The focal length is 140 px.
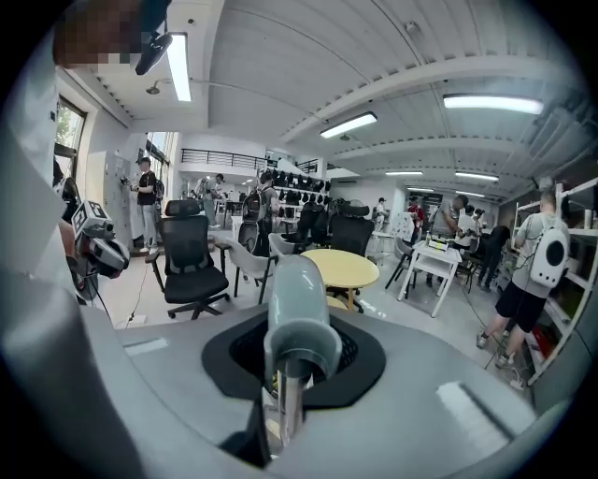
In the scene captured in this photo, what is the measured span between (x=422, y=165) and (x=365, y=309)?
4670 mm

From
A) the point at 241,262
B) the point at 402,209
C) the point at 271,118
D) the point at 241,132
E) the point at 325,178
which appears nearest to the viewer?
the point at 241,262

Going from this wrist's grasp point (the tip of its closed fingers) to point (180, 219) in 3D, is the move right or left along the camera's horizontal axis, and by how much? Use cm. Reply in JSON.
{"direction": "left", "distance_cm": 116.7}

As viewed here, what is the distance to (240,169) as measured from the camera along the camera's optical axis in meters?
7.827

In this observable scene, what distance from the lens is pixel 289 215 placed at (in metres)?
3.601

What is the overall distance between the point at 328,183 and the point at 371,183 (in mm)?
2464

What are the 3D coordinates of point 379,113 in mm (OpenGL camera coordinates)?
(1408, 2098, -1799)

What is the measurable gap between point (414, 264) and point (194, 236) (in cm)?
252.0

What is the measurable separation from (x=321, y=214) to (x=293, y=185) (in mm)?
1183

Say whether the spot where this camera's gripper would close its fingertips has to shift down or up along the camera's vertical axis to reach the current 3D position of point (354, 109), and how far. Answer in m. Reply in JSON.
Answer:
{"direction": "up", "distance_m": 2.180}

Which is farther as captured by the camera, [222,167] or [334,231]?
[222,167]

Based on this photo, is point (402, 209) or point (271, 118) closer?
point (271, 118)

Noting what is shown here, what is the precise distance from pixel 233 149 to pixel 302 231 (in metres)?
7.886

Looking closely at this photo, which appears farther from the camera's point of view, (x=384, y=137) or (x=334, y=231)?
(x=384, y=137)

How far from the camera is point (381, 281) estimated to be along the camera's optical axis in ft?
6.845

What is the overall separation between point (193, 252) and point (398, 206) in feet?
20.499

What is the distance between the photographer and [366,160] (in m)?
4.105

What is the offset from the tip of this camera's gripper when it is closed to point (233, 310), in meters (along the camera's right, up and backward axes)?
(-0.671, -0.728, -1.187)

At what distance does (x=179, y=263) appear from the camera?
3.679ft

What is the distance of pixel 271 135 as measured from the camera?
10.943 ft

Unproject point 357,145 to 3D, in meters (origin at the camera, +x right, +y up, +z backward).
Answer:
(1.591, 2.415, -3.299)

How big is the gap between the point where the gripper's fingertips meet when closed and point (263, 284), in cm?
123.1

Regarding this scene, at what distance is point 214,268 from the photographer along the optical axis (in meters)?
1.236

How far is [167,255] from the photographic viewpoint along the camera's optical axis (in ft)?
3.411

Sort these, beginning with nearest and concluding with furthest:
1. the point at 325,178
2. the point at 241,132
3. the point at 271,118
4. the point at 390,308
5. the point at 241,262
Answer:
the point at 241,262 → the point at 390,308 → the point at 271,118 → the point at 241,132 → the point at 325,178

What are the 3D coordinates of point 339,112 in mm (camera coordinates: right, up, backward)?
(676, 2008, -1854)

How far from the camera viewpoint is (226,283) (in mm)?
1018
